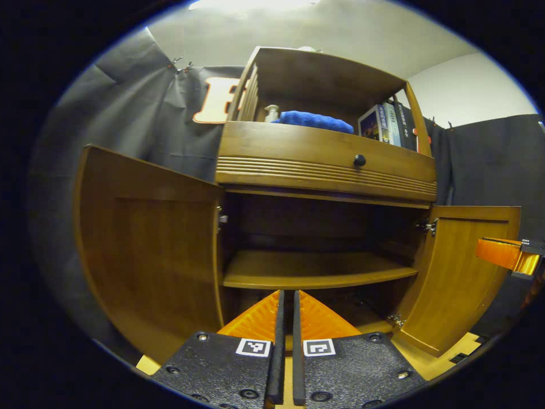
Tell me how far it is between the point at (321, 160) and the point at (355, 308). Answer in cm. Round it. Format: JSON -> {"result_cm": 66}
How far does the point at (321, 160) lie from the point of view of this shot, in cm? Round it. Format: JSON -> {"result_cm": 33}
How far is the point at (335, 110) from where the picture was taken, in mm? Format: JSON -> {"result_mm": 663}
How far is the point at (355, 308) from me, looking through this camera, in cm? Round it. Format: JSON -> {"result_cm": 56}
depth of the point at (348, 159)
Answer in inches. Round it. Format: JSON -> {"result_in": 13}
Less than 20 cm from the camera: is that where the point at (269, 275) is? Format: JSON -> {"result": false}
